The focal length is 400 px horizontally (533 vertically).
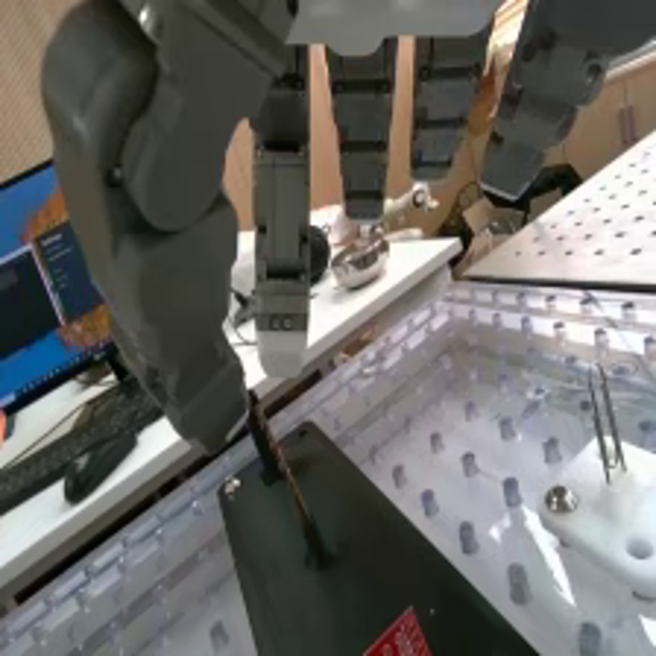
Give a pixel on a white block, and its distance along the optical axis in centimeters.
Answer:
[604,505], 13.0 centimeters

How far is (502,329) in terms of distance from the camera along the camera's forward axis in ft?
0.89

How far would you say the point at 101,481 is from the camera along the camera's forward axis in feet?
1.81

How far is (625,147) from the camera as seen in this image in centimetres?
219.8

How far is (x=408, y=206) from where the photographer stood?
2.68 meters

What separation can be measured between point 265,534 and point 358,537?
5.3 cm

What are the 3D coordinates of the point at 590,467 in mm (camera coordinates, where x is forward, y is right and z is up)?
(145, 94, -39)

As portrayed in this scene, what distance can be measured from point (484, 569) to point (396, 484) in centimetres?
5.9

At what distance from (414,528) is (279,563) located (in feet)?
0.20

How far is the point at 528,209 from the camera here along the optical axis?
220.6 centimetres

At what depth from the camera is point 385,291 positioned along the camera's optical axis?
2.214ft

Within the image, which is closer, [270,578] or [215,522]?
[270,578]

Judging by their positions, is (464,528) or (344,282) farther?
(344,282)

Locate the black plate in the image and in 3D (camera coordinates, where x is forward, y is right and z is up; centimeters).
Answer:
(344, 563), at (16.1, 0.5, -7.2)

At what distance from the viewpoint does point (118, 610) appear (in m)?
0.22

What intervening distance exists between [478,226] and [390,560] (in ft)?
8.44

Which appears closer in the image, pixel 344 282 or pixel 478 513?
pixel 478 513

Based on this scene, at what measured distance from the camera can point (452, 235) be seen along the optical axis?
2.93m

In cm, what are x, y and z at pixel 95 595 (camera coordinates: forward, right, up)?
(23.6, -14.1, -12.1)
